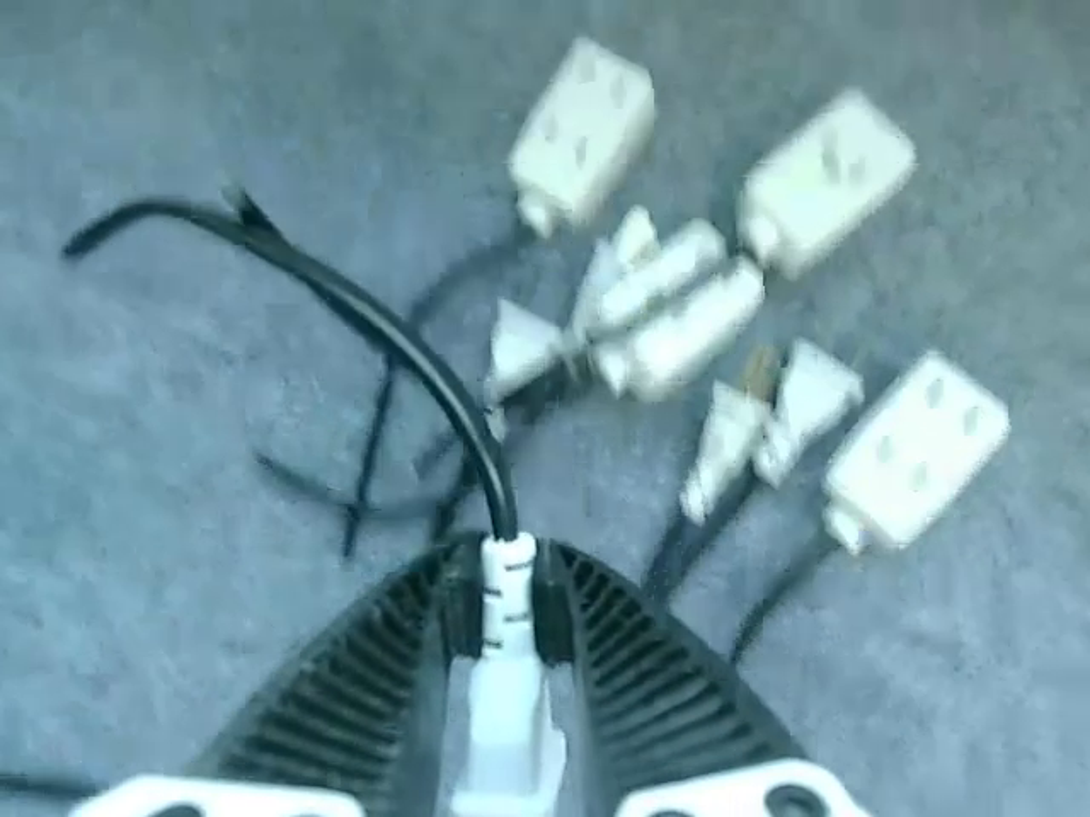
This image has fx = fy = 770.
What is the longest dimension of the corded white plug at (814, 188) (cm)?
5.7 centimeters
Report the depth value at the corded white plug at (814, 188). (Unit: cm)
23.8 centimeters
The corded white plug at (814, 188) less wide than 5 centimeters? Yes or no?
yes
